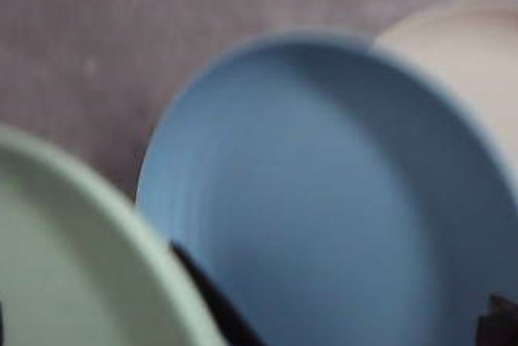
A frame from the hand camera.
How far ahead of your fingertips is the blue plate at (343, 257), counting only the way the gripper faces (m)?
Around 0.173 meters to go.
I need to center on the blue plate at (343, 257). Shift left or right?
Right, I think.
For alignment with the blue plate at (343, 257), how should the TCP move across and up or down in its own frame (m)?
It's 0.045 meters to the right and 0.073 meters down in the gripper's frame.
